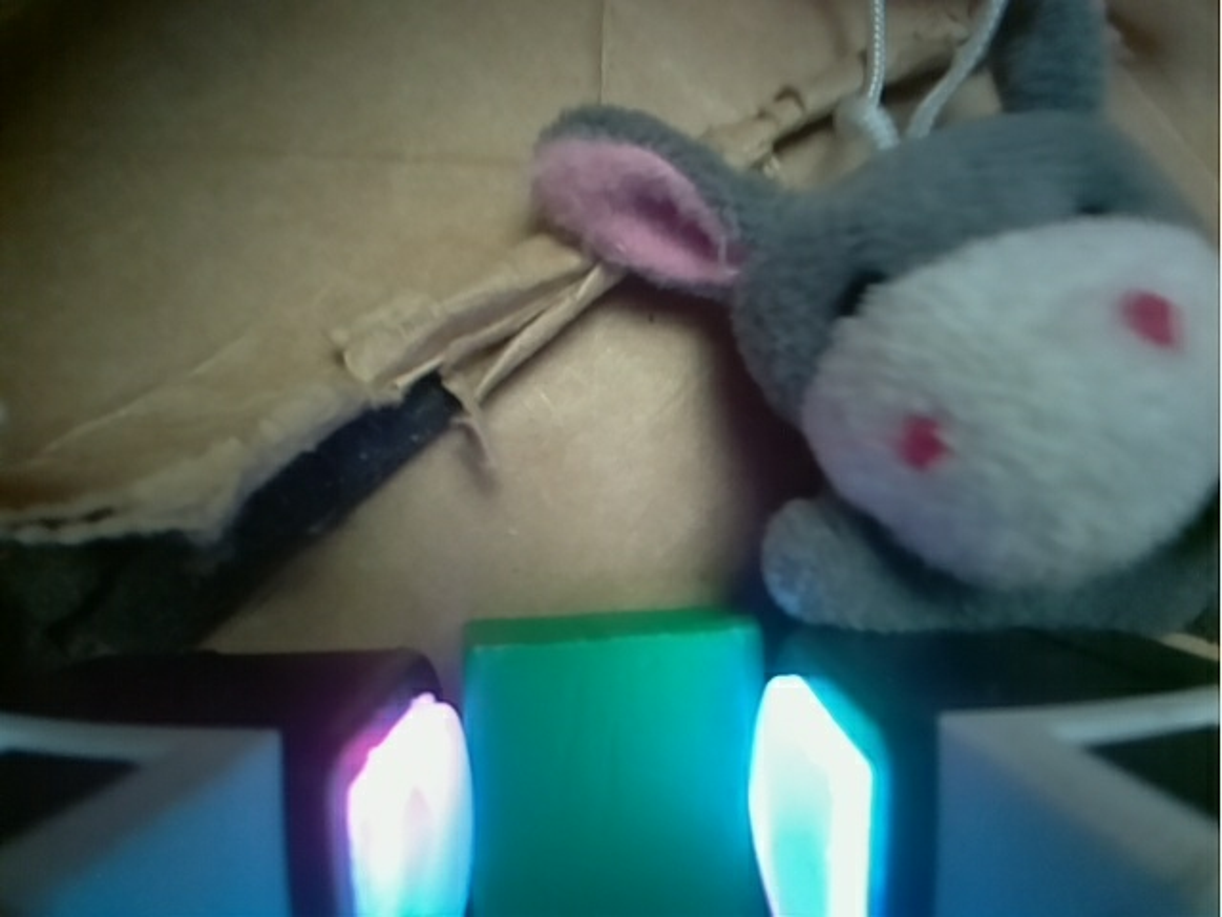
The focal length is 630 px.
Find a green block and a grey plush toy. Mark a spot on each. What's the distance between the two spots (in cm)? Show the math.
Green block: at (608, 721), depth ≈ 6.6 cm
Grey plush toy: at (1058, 476), depth ≈ 4.7 cm
Gap in the image plane ≈ 4.3 cm
Depth gap = 6.6 − 4.7 = 1.9 cm
Straight-line distance = √(gap in the image plane² + depth gap²) = √(4.3² + 1.9²) = 4.7 cm
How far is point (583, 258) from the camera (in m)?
0.066
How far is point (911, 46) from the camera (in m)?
0.078
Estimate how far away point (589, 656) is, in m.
0.066
